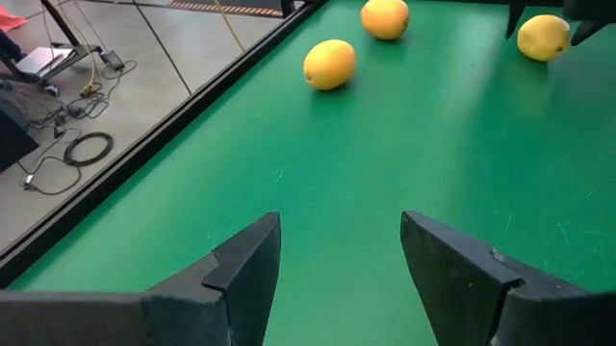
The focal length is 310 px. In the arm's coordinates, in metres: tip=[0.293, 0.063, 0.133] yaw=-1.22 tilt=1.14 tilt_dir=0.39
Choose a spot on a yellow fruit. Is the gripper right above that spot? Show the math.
Yellow fruit: at (544, 32)
Going straight down, the gripper lands: below the image
Gap right in the image ≈ 0.268 m
Gap up in the image ≈ 0.328 m
Image right, in the arm's axes = (cos(yaw), sin(yaw)) = (cos(-1.22), sin(-1.22)) = (0.344, -0.939)
Image up, in the arm's axes = (-sin(yaw), cos(yaw)) = (0.939, 0.344)
Move = gap right × image right + gap up × image up = 0.268 × (0.344, -0.939) + 0.328 × (0.939, 0.344) = (0.400, -0.139) m
Goal = tip + move = (0.293, 0.063) + (0.400, -0.139) = (0.693, -0.076) m
Length of the move = √(0.400² + (-0.139)²) = 0.423 m
Lined up (within 0.02 m)? 0.423 ≥ 0.02, so no
